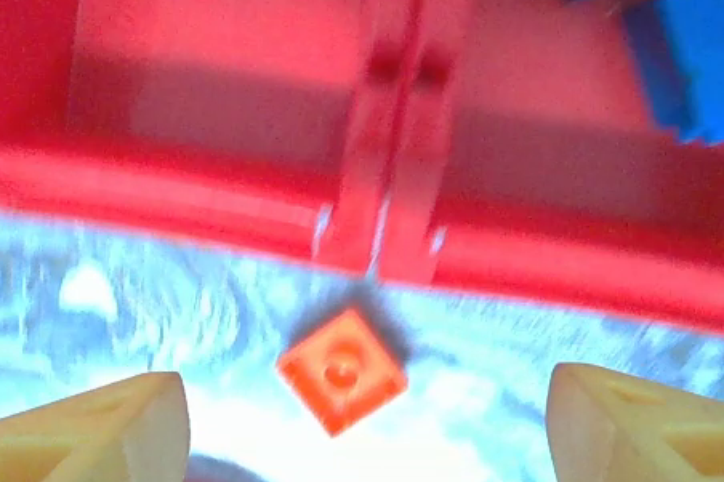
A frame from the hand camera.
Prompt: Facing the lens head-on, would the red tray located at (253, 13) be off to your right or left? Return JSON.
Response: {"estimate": "right"}

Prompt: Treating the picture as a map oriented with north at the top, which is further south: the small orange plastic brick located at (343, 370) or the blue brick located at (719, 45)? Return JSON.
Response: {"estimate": "the small orange plastic brick"}

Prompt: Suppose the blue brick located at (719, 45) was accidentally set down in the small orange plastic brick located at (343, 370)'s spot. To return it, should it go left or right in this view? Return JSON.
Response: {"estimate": "right"}

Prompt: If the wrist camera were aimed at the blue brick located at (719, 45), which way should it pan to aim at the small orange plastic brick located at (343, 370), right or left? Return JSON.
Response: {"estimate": "left"}

